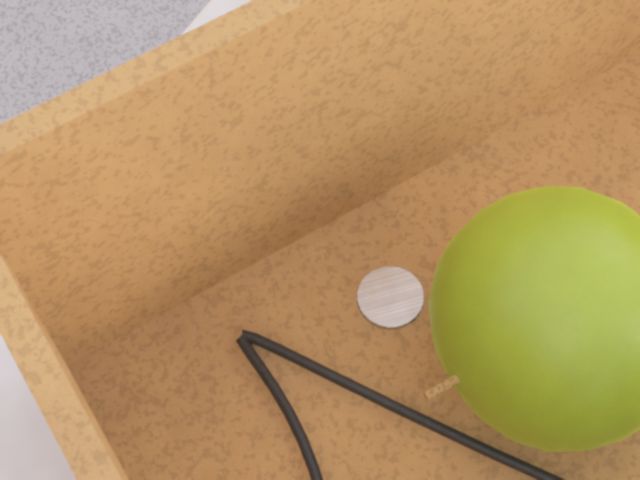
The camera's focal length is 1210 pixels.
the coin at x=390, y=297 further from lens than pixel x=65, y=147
Yes
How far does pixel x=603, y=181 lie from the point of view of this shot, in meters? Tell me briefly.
Maybe 0.401 m.
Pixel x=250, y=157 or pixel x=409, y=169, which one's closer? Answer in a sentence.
Pretty sure it's pixel x=250, y=157.
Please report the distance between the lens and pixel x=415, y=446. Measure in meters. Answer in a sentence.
I'd estimate 0.362 m.
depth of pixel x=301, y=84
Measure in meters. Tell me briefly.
0.320 m from the camera.
